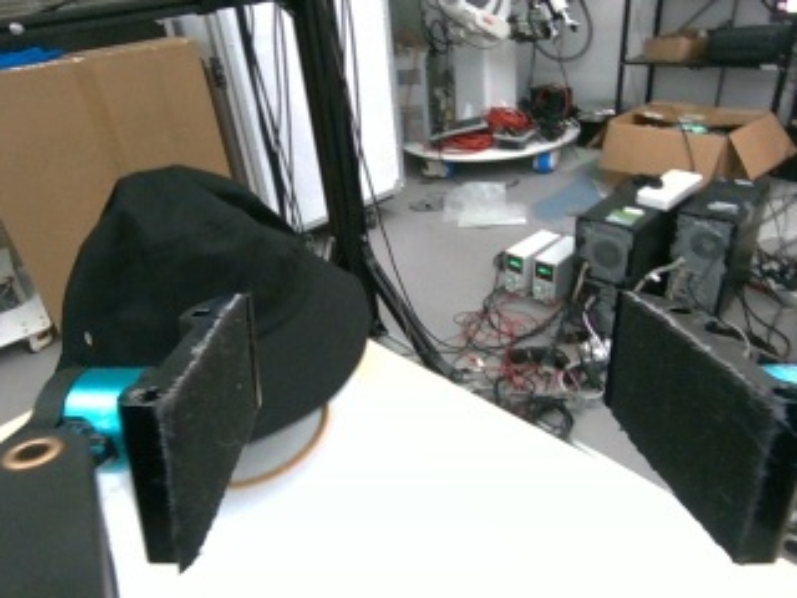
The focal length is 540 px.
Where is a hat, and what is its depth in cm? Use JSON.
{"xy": [188, 242], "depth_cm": 35.9}
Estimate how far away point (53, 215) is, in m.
1.740
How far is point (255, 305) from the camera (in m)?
0.395
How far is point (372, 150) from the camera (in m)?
2.425
